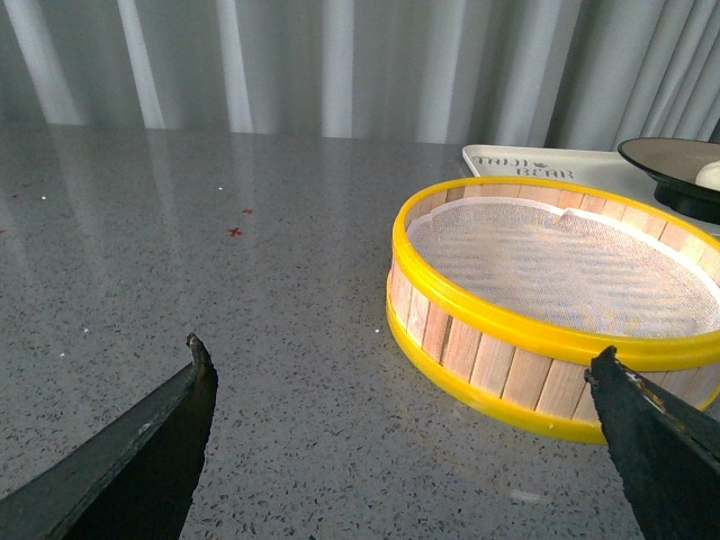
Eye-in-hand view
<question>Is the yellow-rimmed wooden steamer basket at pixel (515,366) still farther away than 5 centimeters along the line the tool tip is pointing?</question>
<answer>Yep.</answer>
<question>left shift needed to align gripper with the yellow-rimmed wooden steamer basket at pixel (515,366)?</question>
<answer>Nope.</answer>
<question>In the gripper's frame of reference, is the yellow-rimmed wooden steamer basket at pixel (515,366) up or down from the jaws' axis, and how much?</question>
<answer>Down by 8.0 centimeters.</answer>
